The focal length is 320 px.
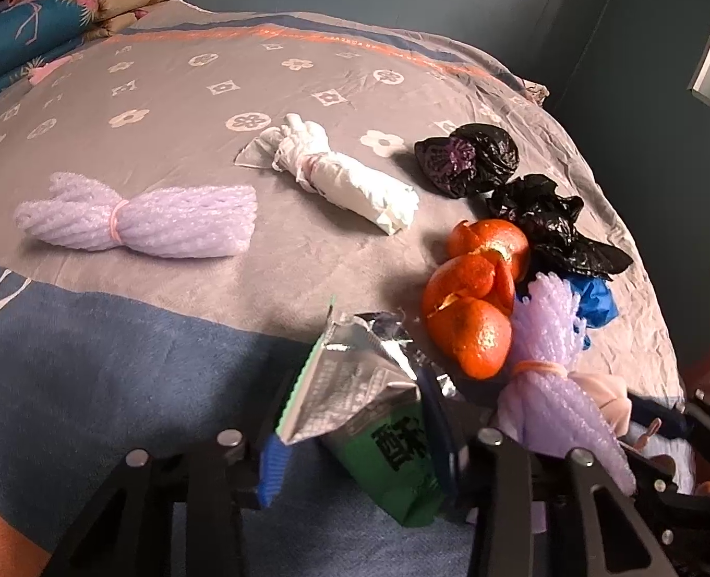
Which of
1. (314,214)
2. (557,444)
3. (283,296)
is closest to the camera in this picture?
(557,444)

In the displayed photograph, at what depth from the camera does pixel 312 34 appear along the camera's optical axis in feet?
1.67

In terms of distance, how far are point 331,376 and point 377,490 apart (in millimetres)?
42

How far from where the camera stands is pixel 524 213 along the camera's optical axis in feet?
0.66

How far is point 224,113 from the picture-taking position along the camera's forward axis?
0.911ft

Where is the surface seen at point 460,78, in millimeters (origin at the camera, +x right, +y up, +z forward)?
(201, 407, 500)

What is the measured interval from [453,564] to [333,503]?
5.7 centimetres

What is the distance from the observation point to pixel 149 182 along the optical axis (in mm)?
195

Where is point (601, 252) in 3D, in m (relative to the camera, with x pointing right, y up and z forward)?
(0.179, 0.028, 0.183)

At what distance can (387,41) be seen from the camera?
55.3 centimetres

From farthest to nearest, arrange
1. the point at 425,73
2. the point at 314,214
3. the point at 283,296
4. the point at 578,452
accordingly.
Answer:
the point at 425,73 → the point at 314,214 → the point at 283,296 → the point at 578,452

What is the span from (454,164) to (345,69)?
28.6 cm

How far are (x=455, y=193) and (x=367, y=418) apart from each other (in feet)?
0.68

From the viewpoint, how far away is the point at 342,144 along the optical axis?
0.27 meters

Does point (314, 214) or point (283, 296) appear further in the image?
point (314, 214)

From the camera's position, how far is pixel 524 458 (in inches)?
2.59

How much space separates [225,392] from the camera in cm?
11.9

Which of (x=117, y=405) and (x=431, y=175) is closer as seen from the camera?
(x=117, y=405)

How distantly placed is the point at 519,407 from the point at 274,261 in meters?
0.14

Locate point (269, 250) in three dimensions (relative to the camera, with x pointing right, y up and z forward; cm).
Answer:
(-4.8, 2.1, 17.6)

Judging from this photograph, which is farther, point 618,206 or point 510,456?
point 618,206

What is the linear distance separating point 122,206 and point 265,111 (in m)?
0.21

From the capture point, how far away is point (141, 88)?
0.29 metres
